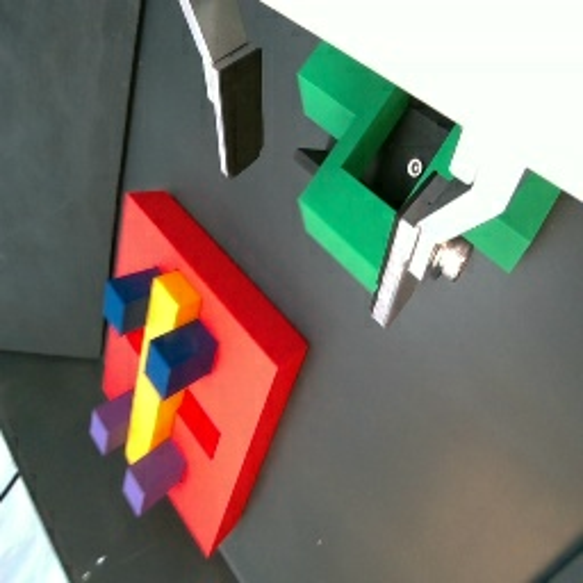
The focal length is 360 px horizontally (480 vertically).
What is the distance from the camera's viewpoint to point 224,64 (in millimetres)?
144

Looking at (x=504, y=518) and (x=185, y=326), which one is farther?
(x=185, y=326)

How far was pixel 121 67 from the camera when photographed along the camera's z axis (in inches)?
16.58

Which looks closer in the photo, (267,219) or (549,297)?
(549,297)

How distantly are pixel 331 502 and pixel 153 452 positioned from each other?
199 mm

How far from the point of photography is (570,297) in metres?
0.221

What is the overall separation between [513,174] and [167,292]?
29.6 centimetres

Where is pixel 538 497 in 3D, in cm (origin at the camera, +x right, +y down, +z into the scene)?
(17.9, 10.8, 24.9)

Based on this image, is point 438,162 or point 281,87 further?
point 281,87

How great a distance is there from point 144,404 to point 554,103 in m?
0.398

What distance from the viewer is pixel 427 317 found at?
10.85 inches

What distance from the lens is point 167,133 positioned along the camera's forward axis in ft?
1.365

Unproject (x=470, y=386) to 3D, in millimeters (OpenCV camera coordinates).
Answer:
(139, 52, 264)

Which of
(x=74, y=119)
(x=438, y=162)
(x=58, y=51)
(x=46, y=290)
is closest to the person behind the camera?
(x=438, y=162)

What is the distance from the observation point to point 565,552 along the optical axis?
244mm

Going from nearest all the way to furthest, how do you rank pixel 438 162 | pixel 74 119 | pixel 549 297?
pixel 438 162 → pixel 549 297 → pixel 74 119

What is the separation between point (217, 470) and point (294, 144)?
0.258 metres

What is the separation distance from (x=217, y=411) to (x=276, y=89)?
23.8cm

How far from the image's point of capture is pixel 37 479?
46.5cm

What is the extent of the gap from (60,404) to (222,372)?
0.344 meters

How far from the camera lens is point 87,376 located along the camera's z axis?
22.75 inches

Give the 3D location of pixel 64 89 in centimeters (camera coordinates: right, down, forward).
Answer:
(-26.2, -18.3, 42.1)

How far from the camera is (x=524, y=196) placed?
0.187 metres
